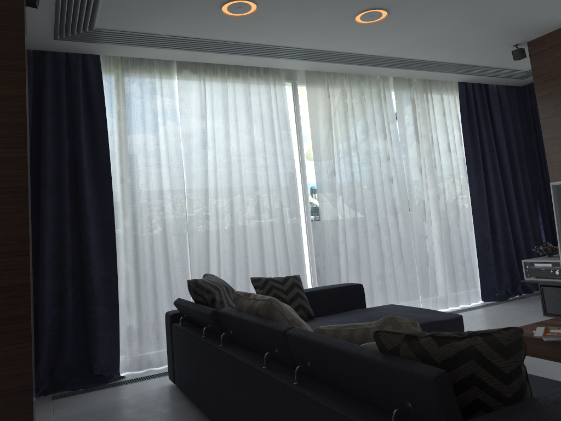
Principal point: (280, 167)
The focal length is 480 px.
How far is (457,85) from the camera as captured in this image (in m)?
5.76

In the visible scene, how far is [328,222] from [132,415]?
8.20 feet

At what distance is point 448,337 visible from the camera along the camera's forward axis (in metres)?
1.32

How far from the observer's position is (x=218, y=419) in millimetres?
2446

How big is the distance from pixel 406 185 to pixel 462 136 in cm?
109

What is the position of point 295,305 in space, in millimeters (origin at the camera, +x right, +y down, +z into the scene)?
(107, 1012, 3558)

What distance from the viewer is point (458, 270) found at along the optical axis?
5366 mm

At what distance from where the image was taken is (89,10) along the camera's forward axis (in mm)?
3198

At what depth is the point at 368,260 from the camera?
4.83 m

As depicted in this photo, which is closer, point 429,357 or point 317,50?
point 429,357

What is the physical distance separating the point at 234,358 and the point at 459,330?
1859 mm

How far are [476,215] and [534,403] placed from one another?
15.3 feet

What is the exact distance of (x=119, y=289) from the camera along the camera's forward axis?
3.84m

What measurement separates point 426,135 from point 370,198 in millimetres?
1099

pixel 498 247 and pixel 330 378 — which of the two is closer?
pixel 330 378

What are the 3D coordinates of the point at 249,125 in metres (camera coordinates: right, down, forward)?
(-0.29, -0.39, 4.52)

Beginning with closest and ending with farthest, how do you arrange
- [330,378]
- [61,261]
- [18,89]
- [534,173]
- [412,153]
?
[330,378] → [18,89] → [61,261] → [412,153] → [534,173]

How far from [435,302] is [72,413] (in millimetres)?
3621

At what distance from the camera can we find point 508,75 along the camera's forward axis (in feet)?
18.6

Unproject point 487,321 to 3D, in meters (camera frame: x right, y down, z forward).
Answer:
(1.91, 1.42, 4.46)

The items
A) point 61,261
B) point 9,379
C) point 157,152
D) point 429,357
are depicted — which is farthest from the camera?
point 157,152

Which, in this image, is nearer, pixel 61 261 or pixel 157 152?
pixel 61 261

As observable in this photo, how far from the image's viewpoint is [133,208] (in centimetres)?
394
